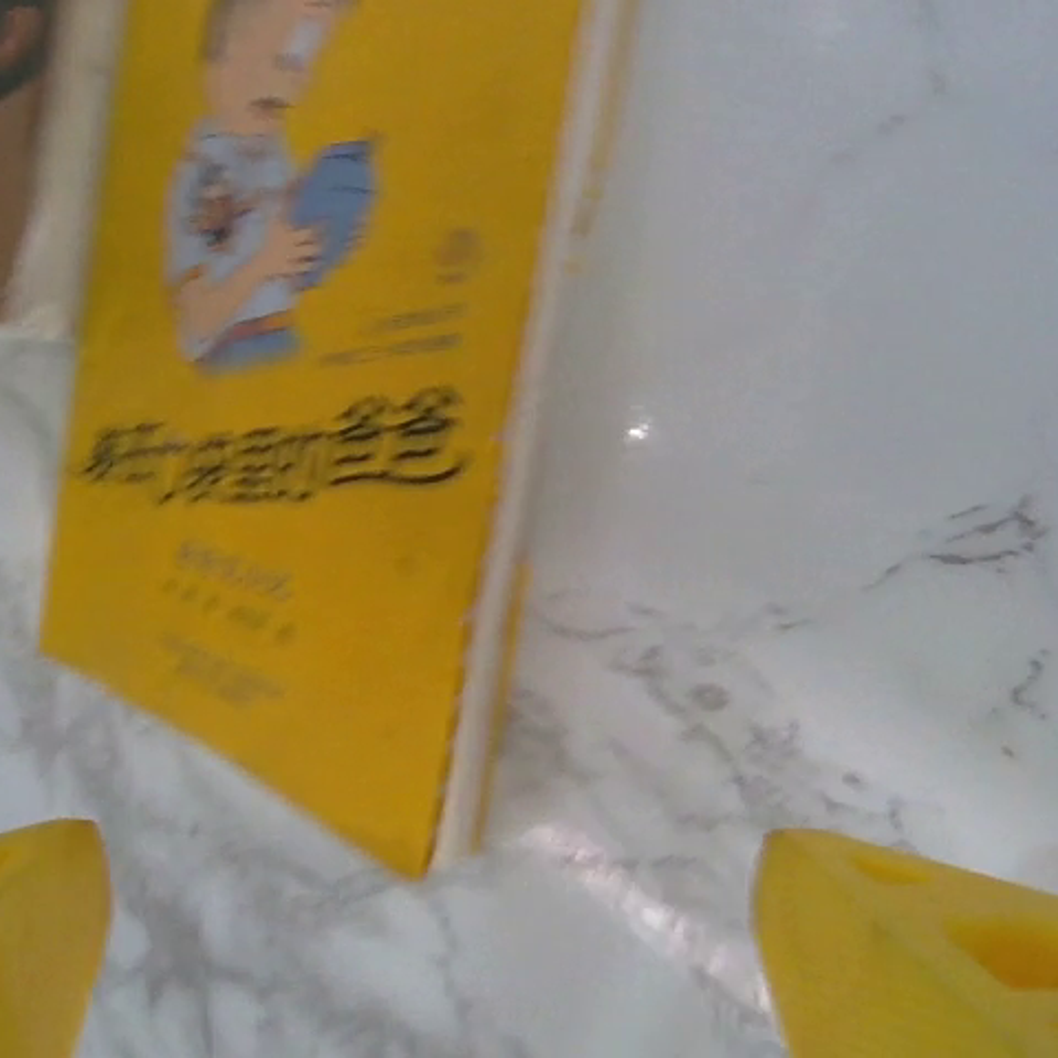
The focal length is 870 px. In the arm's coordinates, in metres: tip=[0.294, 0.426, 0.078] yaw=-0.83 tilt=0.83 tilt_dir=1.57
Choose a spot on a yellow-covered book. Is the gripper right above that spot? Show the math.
Yellow-covered book: at (347, 181)
Spot straight below the gripper: (665, 788)
Gap right in the picture ≈ -0.052 m
Gap up in the picture ≈ 0.110 m
Picture right, in the arm's axes = (cos(yaw), sin(yaw)) = (cos(-0.83), sin(-0.83)) = (0.675, -0.738)
Picture up, in the arm's axes = (-sin(yaw), cos(yaw)) = (0.738, 0.675)
Move = gap right × picture right + gap up × picture up = -0.052 × (0.675, -0.738) + 0.110 × (0.738, 0.675) = (0.046, 0.113) m
New position = tip + move = (0.294, 0.426) + (0.046, 0.113) = (0.340, 0.539) m
Length of the move = √(0.046² + 0.113²) = 0.122 m
Lined up (within 0.02 m)? 0.122 ≥ 0.02, so no
